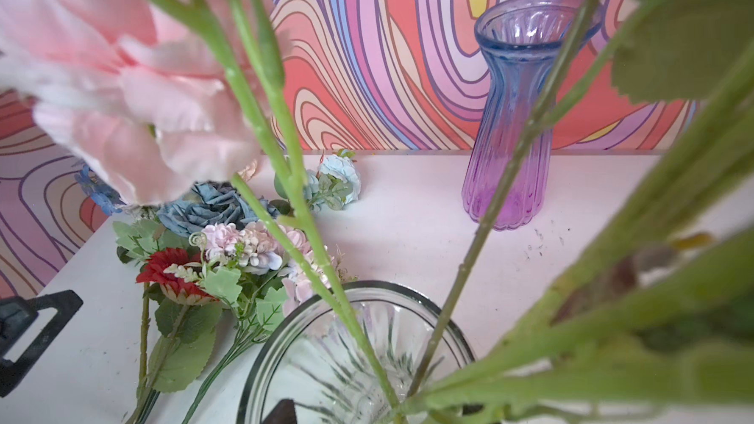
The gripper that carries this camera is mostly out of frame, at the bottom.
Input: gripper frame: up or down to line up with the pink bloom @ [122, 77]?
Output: Move up.
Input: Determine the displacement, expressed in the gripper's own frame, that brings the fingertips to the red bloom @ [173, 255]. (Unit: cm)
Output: Go 22.6 centimeters left, 6.1 centimeters down and 22.4 centimeters forward.
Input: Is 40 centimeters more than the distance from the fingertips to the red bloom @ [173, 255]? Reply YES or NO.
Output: YES
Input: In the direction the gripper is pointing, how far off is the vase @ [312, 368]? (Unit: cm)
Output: I'd say 3.9 centimeters.
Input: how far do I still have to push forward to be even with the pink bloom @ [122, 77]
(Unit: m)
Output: Estimated 0.016 meters.
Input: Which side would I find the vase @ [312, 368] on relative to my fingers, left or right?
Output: Left.
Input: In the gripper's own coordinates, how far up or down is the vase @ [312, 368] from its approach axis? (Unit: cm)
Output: The up/down offset of the vase @ [312, 368] from the tool axis, in the tool frame, is 2.4 centimeters down.
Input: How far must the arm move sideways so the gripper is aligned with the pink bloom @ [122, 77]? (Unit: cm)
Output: 5.9 centimeters left or so.
